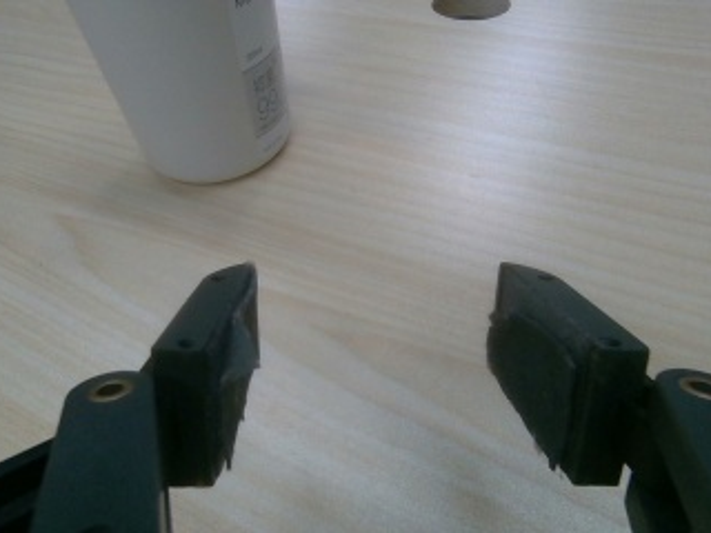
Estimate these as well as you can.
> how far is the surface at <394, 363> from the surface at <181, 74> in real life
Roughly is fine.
124 mm
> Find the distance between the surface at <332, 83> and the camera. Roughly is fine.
256 mm
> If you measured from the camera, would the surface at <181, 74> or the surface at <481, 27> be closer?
the surface at <181, 74>
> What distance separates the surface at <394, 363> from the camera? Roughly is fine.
148 mm
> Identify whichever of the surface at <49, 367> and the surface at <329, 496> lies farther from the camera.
the surface at <49, 367>
